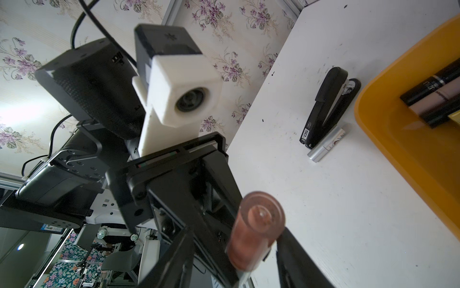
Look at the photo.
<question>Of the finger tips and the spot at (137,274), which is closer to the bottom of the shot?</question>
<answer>The spot at (137,274) is nearer the bottom of the shot than the finger tips.</answer>
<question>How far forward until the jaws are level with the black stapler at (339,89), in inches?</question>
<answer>Something like 9.9 in.</answer>
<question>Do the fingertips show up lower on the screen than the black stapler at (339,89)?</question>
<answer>Yes.</answer>
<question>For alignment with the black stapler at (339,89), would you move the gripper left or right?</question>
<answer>Right.</answer>
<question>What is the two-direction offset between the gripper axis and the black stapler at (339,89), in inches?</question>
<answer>Move 7.9 in right and 1.4 in up.</answer>
